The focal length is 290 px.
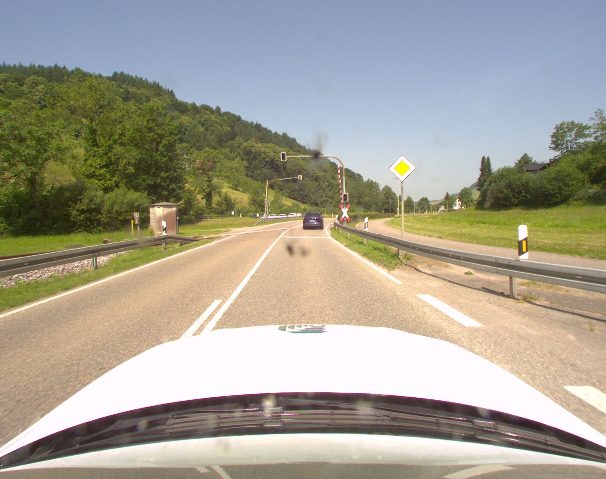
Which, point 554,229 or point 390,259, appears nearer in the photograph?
point 390,259

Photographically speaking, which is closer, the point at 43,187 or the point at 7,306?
the point at 7,306

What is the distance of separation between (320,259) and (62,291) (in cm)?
667

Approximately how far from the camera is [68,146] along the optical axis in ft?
89.4

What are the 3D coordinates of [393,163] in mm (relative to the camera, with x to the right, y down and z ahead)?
(2762, -2312, 8858)

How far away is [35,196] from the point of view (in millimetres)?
27714

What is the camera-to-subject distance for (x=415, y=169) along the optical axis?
28.0ft

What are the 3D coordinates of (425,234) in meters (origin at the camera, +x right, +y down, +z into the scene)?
(6.66, -0.30, 16.18)

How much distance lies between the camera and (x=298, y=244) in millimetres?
14703

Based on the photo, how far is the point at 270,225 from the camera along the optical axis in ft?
115

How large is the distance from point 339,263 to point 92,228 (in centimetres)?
3110

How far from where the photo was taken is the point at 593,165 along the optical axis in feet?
195

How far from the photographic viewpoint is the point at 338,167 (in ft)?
76.2

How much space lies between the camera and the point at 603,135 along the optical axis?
5906 centimetres

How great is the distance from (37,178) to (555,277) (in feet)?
123

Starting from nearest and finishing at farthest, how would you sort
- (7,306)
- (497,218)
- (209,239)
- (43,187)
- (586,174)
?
(7,306) < (209,239) < (497,218) < (43,187) < (586,174)

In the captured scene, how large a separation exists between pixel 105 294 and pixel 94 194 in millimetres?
30457

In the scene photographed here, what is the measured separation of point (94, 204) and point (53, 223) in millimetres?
3919

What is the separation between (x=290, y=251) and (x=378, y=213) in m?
37.6

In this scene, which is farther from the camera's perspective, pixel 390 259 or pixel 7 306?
pixel 390 259

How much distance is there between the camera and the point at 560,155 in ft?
244

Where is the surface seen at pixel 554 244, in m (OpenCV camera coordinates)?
(8.56, 0.14, 10.22)

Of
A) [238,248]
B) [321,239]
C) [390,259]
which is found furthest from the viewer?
[321,239]
